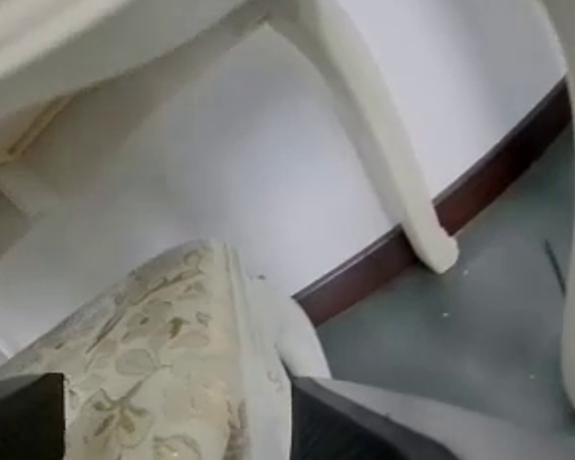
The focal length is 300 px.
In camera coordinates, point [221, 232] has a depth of 0.536 meters.
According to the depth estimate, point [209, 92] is 0.442 meters from the camera.
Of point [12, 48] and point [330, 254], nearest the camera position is point [12, 48].
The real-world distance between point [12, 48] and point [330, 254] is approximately 0.599 meters.
